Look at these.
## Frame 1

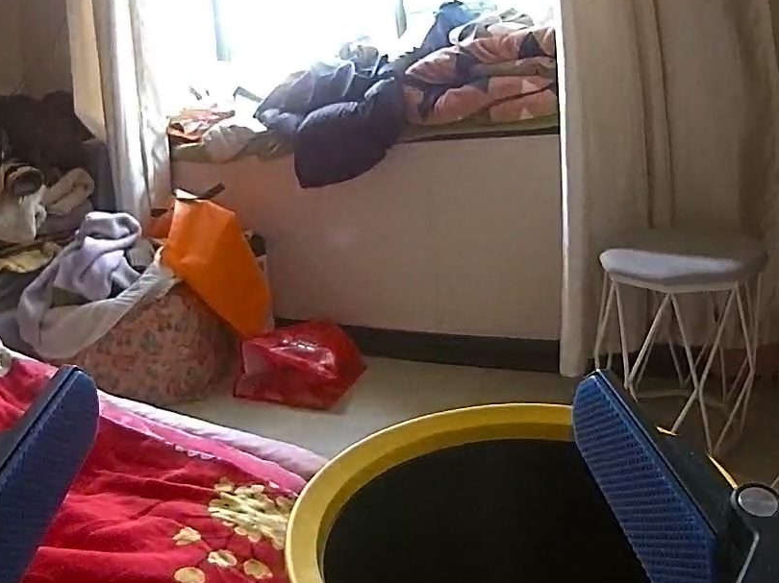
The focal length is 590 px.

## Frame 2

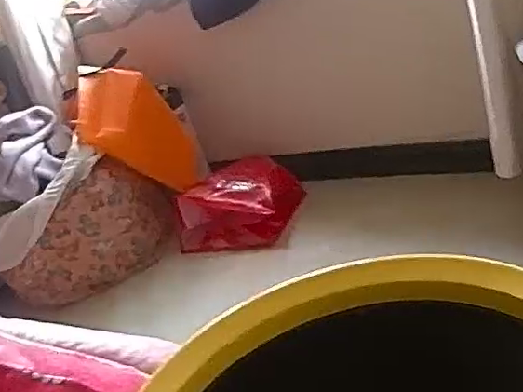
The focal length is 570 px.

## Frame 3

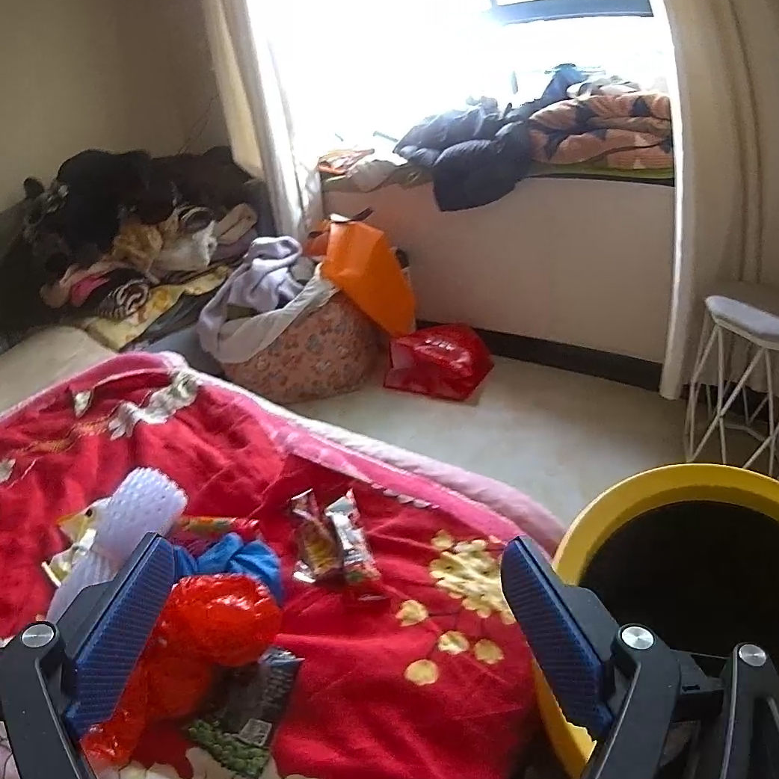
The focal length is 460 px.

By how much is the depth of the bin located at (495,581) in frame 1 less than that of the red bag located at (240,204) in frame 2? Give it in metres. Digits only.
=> 1.10
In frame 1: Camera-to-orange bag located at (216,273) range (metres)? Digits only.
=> 1.61
